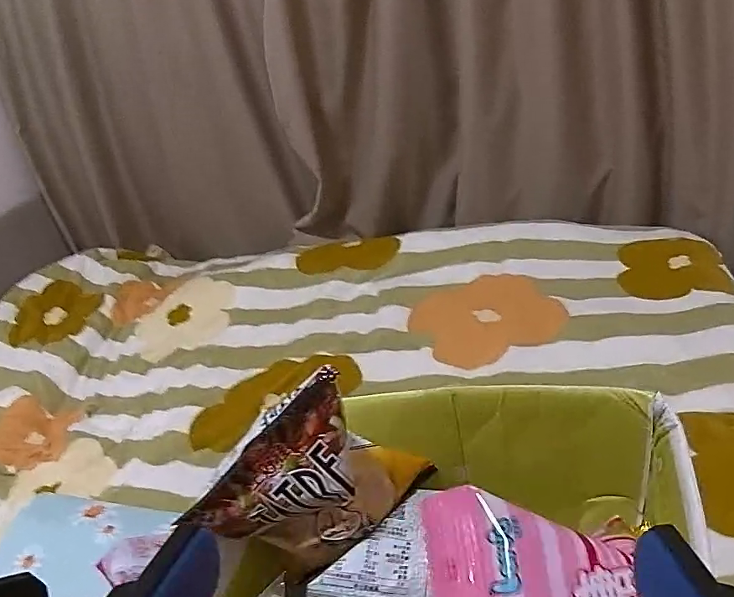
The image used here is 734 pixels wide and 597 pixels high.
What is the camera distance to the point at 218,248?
166.0cm

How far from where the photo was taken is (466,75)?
1155 millimetres

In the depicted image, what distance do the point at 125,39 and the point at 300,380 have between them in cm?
123.4

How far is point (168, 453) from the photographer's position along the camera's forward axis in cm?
76.7

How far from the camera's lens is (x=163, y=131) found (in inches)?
57.91

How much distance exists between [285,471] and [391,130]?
114.8 cm

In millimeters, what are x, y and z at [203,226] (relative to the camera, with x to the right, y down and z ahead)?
(-540, -248, 1633)

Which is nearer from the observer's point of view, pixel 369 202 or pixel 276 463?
pixel 276 463

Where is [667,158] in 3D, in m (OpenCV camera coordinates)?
(0.750, -0.394, 1.130)

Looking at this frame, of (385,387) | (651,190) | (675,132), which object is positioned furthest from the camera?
(651,190)

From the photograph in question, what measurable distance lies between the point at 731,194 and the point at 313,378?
1.232 meters

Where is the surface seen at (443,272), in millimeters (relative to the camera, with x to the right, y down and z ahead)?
(160, -57, 1076)

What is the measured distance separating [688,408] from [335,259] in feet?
2.827

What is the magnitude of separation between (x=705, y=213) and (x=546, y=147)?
44.3 cm

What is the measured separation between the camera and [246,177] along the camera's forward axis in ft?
4.863

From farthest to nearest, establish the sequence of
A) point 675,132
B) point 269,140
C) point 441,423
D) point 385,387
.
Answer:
1. point 269,140
2. point 675,132
3. point 385,387
4. point 441,423

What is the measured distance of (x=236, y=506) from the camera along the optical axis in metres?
0.242

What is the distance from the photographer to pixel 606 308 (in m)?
0.843

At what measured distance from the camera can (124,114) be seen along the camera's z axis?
57.87 inches

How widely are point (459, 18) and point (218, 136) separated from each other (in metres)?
0.750

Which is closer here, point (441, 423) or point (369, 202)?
point (441, 423)

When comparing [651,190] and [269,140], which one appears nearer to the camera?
[651,190]

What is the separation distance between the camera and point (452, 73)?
3.968ft
